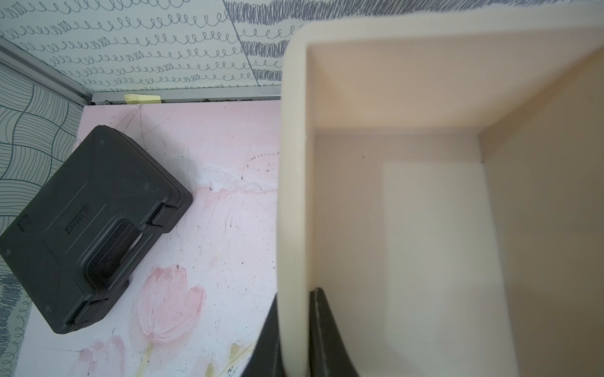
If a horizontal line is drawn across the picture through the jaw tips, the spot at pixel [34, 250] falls above it.
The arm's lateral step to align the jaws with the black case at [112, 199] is 26.9 cm to the left.
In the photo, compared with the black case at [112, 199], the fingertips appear lower.
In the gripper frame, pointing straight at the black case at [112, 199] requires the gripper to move down.
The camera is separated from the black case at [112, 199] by 30.7 cm.
